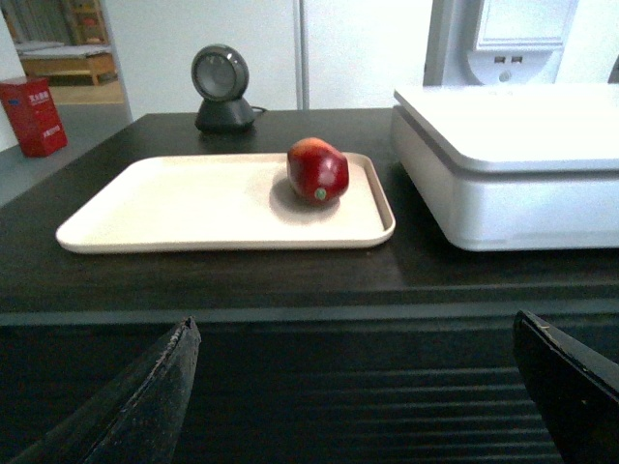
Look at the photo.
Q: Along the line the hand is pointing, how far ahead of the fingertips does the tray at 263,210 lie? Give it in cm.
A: 28.9 centimetres
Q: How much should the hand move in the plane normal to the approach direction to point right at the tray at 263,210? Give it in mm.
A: Left 64 millimetres and down 109 millimetres
